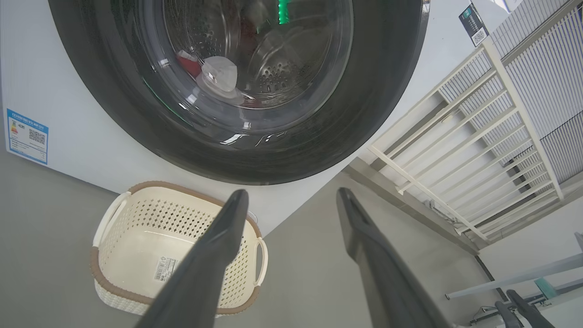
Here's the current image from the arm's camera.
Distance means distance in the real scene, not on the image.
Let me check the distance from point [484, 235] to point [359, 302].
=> 2253 millimeters
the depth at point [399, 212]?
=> 1780 millimeters
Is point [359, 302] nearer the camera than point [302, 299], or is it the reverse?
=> point [302, 299]
